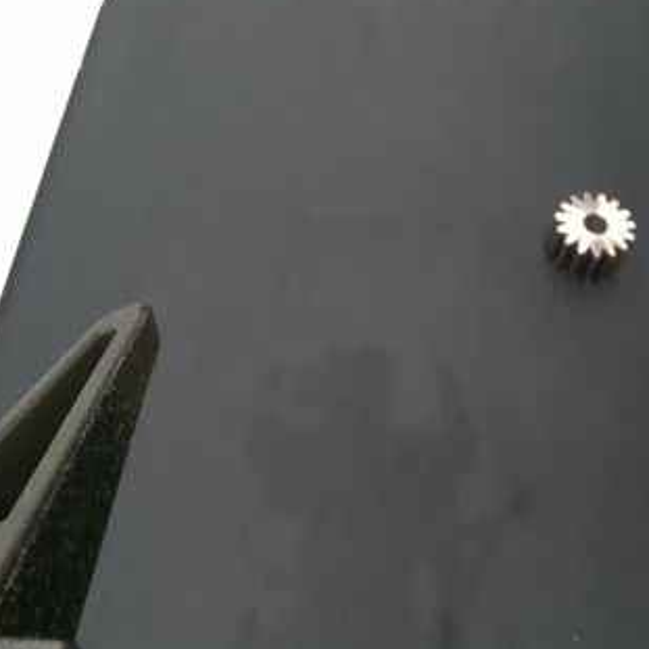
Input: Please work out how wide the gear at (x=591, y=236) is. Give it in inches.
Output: Around 1.8 inches, I'd say.
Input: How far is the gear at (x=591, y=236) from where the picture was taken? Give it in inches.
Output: Maybe 16.6 inches.
